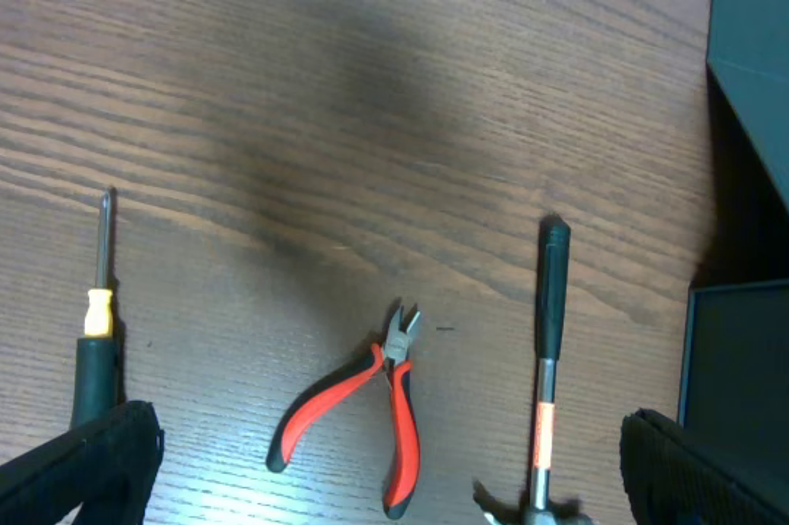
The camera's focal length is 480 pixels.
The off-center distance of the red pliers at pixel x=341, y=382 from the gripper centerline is 2.6 centimeters left.
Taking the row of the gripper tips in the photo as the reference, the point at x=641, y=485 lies below it.
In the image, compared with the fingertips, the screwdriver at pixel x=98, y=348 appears higher.
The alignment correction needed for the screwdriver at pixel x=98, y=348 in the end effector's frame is 14.0 centimeters left and 6.3 centimeters down.
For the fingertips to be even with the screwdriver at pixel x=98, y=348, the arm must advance 11.3 centimeters.
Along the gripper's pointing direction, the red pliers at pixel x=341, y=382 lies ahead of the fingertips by 12.7 centimeters.
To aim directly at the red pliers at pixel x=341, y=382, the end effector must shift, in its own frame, down.
